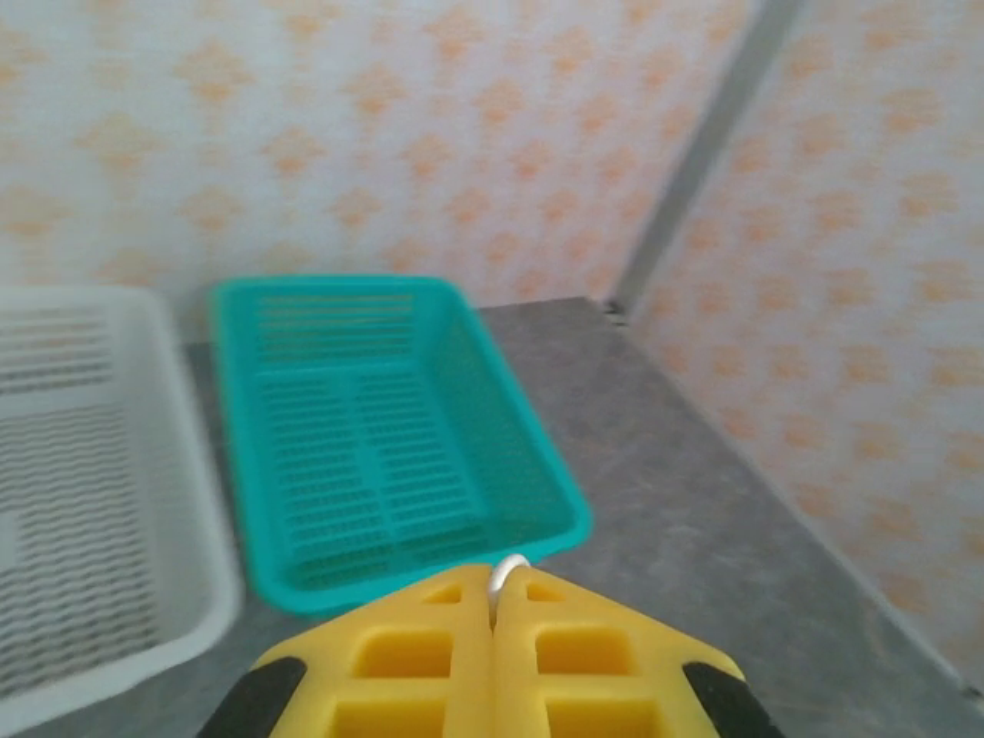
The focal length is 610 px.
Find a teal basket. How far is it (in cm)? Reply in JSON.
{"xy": [394, 457], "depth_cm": 61.3}
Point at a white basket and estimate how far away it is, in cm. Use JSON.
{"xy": [120, 580], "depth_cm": 45.1}
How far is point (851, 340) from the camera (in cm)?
72.7
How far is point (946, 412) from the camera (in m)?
0.655
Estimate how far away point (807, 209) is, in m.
0.745
